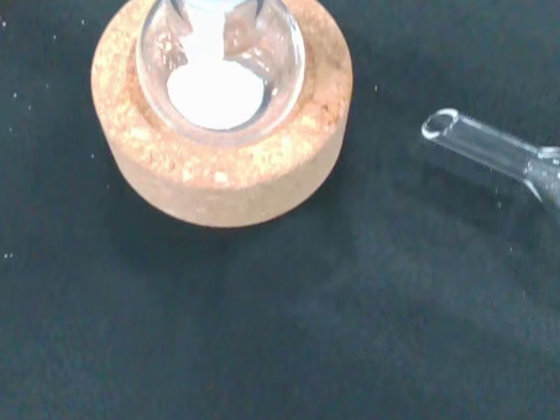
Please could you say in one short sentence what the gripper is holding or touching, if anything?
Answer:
No gripper can be clearly seen in the photo, so I can't tell whether it is holding or touching anything.
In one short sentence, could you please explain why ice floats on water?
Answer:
Ice floats because it is less dense than liquid water.
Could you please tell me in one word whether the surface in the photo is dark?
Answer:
Yes
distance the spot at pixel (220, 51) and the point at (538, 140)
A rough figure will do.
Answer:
0.12 meters
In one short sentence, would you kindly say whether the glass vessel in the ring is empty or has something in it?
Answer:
The glass vessel has a white substance in it.
